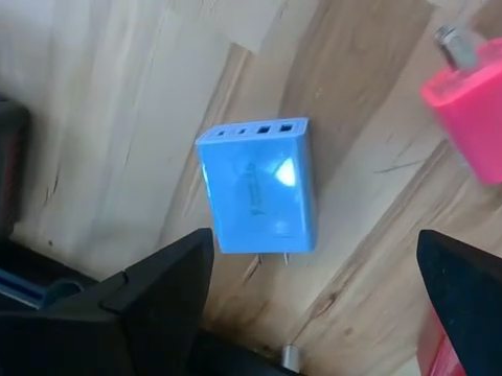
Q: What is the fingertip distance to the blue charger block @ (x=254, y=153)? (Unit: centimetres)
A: 4.8 centimetres
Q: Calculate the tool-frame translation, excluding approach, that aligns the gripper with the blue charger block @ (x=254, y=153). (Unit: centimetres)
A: 2.2 centimetres to the left and 2.3 centimetres up
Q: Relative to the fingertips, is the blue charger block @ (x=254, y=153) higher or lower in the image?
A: higher
